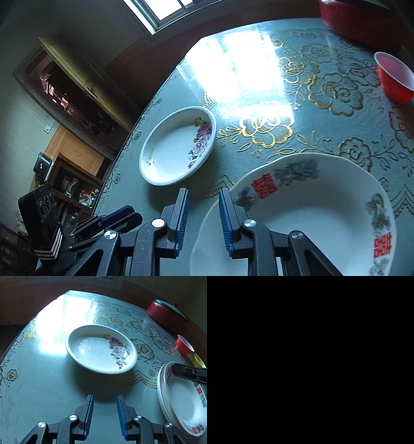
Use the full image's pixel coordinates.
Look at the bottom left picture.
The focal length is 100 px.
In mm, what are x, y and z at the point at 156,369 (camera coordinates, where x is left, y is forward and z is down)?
(-145, 261, 23)

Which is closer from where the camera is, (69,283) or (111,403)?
(111,403)

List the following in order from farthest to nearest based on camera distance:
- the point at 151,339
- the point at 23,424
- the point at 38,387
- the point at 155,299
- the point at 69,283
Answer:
the point at 155,299 > the point at 69,283 > the point at 151,339 > the point at 38,387 > the point at 23,424

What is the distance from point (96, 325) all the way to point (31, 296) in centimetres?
155.3

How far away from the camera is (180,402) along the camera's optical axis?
0.19 meters

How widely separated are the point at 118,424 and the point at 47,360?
174mm

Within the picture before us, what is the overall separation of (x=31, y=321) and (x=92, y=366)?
0.27 m

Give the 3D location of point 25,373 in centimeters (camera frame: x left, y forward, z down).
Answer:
(14.3, 15.2, 2.0)

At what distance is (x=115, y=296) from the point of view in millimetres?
1212

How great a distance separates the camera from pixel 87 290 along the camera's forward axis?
1139mm

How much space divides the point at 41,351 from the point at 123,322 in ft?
1.07

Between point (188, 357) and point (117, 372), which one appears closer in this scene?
point (117, 372)

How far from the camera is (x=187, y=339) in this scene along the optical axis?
1191 mm

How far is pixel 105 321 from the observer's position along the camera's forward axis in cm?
36.2

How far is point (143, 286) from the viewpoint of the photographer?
1081 millimetres

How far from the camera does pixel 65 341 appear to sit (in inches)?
7.46

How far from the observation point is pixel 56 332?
0.820ft
